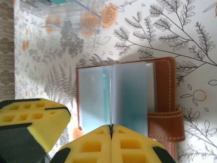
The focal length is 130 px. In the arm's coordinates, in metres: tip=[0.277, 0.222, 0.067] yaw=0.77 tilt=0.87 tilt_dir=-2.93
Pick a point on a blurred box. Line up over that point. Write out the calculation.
Blurred box: at (64, 13)
Where the gripper would land: (137, 120)
Error right in the image ≈ -0.169 m
Error up in the image ≈ 0.161 m
Image right, in the arm's axes = (cos(yaw), sin(yaw)) = (cos(0.77), sin(0.77)) = (0.718, 0.696)
Image up, in the arm's axes = (-sin(yaw), cos(yaw)) = (-0.696, 0.718)
Move = error right × image right + error up × image up = -0.169 × (0.718, 0.696) + 0.161 × (-0.696, 0.718) = (-0.233, -0.002) m
New position = tip + move = (0.277, 0.222) + (-0.233, -0.002) = (0.044, 0.220) m
Distance to move = √((-0.233)² + (-0.002)²) = 0.233 m
Already lined up (within 0.02 m)? 0.233 ≥ 0.02, so no
